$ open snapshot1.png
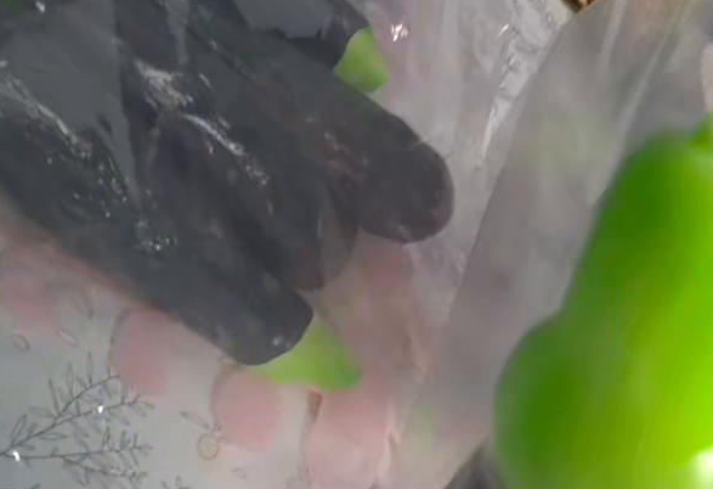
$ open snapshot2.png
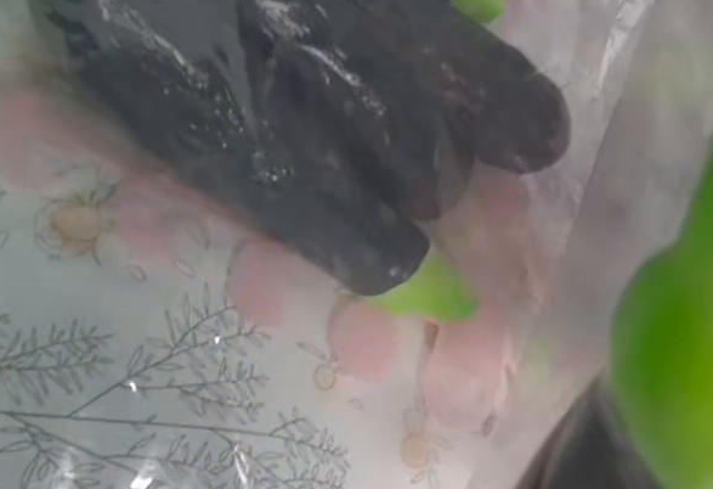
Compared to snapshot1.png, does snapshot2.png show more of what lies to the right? no
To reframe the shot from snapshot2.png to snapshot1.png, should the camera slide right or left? right
